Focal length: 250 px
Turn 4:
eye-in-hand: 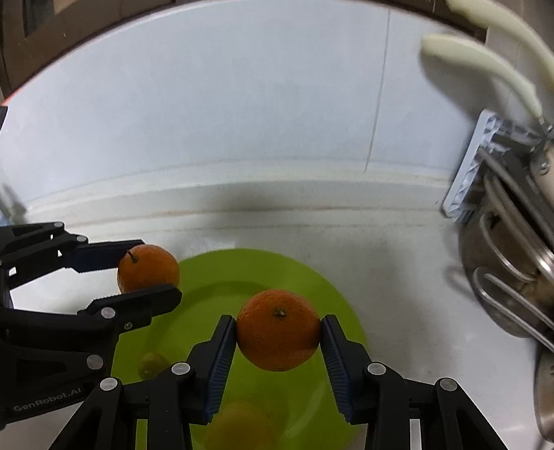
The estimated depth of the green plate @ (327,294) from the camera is 0.206 m.
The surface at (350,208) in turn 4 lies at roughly 0.311 m from the camera.
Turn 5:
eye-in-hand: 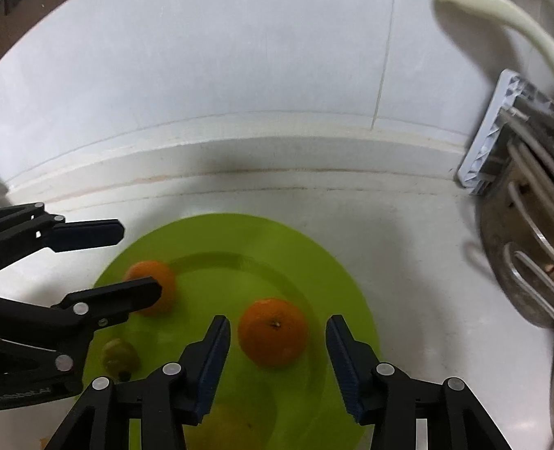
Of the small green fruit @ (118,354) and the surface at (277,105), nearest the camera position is the small green fruit @ (118,354).
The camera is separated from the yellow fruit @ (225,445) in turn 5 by 0.078 m.
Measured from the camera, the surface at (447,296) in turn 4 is 0.217 m away.
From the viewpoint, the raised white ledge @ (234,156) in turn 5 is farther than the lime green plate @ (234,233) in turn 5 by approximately 0.060 m.
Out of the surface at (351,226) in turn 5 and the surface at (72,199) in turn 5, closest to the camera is the surface at (351,226) in turn 5.
